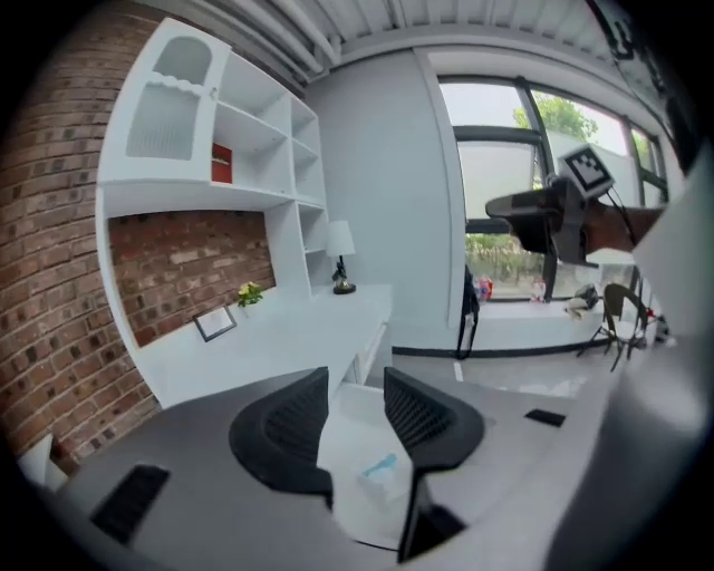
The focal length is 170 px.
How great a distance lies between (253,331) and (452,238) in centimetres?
127.7

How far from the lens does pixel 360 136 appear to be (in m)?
1.059

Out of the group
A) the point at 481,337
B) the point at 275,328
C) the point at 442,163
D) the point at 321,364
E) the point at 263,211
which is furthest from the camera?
the point at 481,337

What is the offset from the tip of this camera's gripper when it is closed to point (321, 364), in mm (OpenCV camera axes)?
(-98, 148, 286)

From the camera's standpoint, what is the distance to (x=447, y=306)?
121.2 centimetres

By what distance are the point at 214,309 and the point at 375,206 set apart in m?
1.167

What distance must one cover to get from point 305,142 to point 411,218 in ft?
2.920

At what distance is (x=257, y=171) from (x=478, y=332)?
73.82 inches

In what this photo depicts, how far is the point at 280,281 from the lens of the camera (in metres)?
0.888

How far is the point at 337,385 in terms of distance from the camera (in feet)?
1.076

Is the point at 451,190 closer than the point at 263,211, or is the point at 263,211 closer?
the point at 263,211

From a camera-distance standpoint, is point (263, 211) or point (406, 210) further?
point (406, 210)

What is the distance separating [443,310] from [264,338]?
1222 millimetres

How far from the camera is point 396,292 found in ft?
4.306

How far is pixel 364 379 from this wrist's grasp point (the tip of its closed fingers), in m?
0.463

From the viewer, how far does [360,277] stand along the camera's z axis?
1.370 m

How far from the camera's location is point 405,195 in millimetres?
1095

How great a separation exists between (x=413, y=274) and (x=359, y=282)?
0.434 metres

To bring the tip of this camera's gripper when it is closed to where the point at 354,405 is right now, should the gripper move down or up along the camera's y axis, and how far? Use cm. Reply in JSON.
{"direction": "down", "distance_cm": 31.3}

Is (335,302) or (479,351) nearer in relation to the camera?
(335,302)

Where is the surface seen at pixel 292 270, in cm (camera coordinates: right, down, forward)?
(-33.3, -7.3, 83.4)

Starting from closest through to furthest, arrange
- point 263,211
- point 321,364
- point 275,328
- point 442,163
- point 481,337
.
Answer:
point 321,364
point 275,328
point 263,211
point 442,163
point 481,337

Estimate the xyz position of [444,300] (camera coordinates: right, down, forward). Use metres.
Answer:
(0.670, 0.124, 1.210)

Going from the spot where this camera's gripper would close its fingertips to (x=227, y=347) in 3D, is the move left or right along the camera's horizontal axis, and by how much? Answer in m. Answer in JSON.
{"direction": "left", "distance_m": 0.451}

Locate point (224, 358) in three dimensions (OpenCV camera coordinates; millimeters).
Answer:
(-406, 227, 413)

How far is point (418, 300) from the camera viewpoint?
1275mm

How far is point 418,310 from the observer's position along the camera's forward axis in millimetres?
1297
